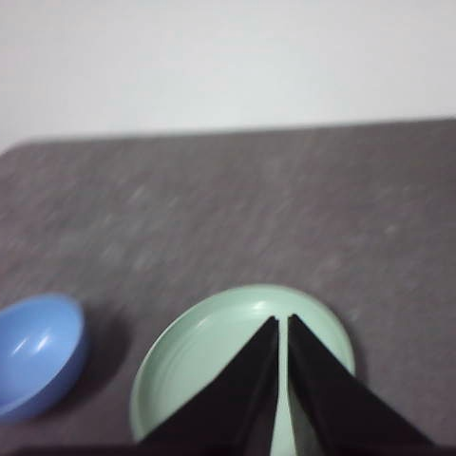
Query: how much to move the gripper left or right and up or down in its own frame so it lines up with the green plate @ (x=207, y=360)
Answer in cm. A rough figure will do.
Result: left 7cm and down 20cm
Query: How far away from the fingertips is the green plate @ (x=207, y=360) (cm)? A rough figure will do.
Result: 33cm
